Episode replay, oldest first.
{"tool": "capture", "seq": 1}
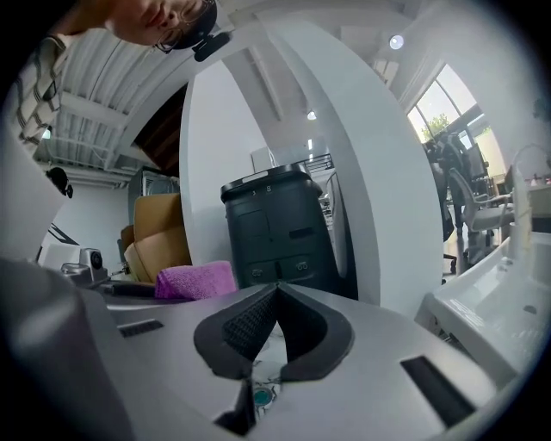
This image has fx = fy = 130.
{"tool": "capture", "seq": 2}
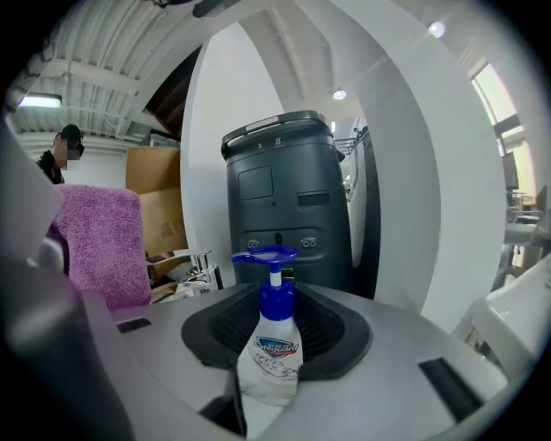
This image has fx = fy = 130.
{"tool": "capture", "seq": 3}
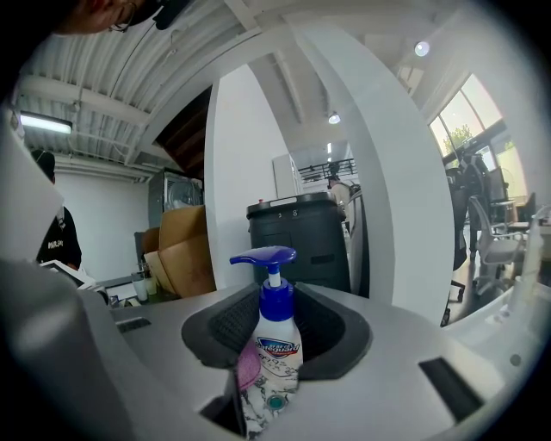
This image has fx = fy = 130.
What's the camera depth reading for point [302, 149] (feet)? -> 16.4 ft
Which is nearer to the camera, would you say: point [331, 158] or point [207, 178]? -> point [207, 178]
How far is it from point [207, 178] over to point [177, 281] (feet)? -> 2.2 ft
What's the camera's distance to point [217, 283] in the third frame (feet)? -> 2.4 ft
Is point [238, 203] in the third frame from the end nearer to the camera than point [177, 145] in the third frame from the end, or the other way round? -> point [238, 203] in the third frame from the end
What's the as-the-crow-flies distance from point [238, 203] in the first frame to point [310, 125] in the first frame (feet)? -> 19.0 ft
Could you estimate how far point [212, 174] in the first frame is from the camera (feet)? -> 2.9 ft
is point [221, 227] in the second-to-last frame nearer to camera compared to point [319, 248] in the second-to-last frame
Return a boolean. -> false
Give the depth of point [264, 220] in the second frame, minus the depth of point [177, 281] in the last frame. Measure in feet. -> -0.4 ft
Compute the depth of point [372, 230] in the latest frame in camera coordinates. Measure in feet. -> 1.3 ft
